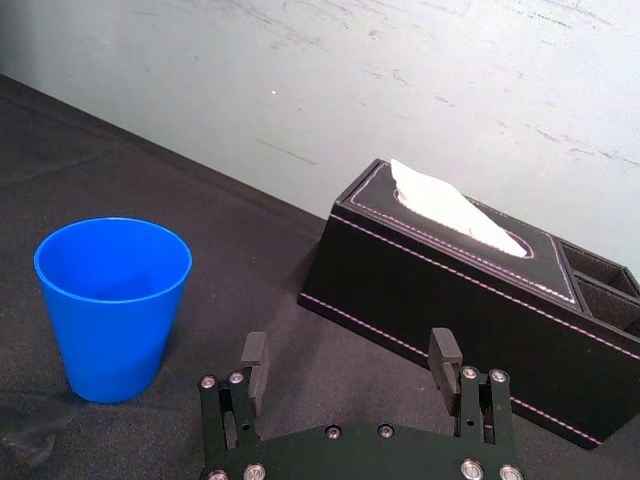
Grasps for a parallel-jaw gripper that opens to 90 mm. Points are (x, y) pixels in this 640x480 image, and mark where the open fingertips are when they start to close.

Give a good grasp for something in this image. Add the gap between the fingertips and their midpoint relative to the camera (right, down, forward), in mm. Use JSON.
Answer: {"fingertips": [[9, 306], [205, 300]], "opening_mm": 85, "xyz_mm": [-102, 28, 193]}

